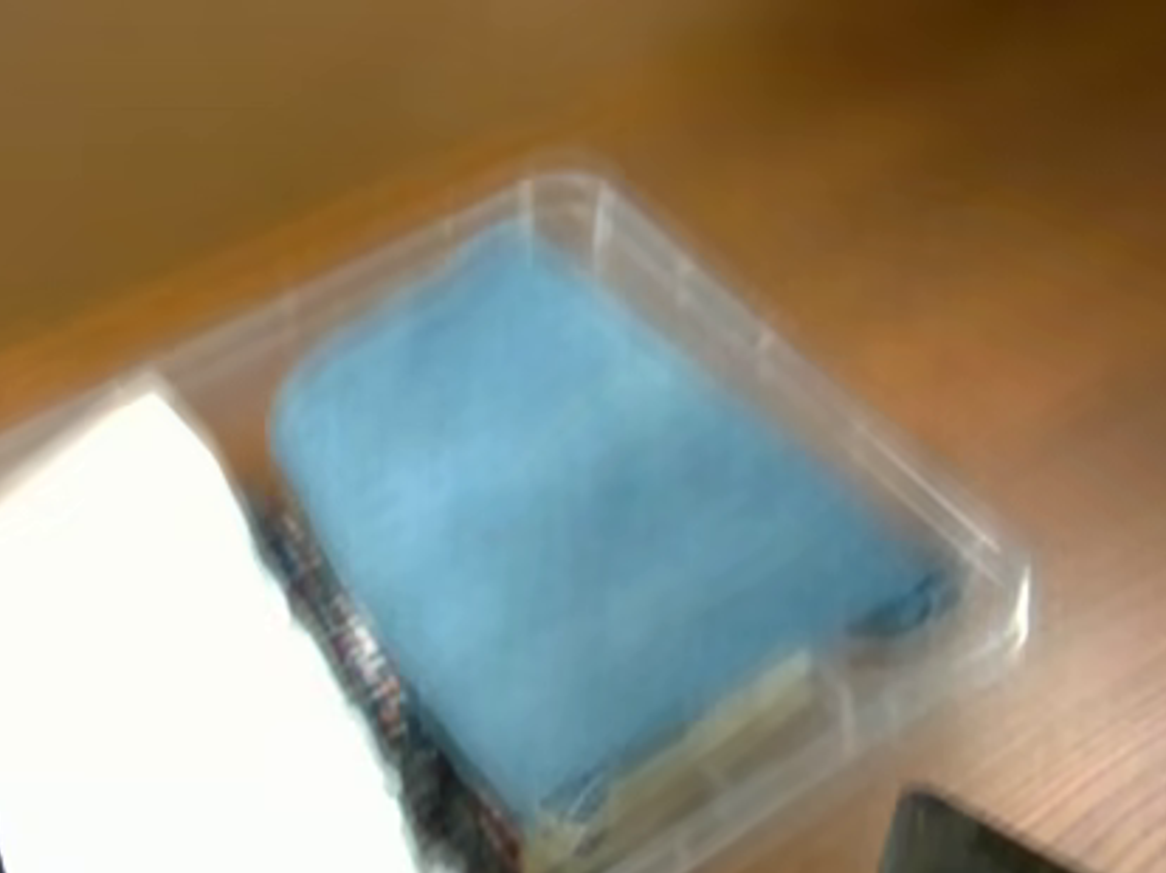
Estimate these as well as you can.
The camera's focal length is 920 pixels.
Which is closer: the blue cloth located at (598, 547), the container? Reply in plain English.
Of the two, the blue cloth located at (598, 547) and the container, the one nearest the camera is the blue cloth.
3 in of clearance, enough for the blue cloth located at (598, 547)? Answer yes or no.
No
What's the as-the-crow-flies distance from the white cloth located at (66, 666) to the blue cloth located at (598, 547)? Round it. Reply in plain English.
Going straight from the white cloth located at (66, 666) to the blue cloth located at (598, 547) covers 8 in.
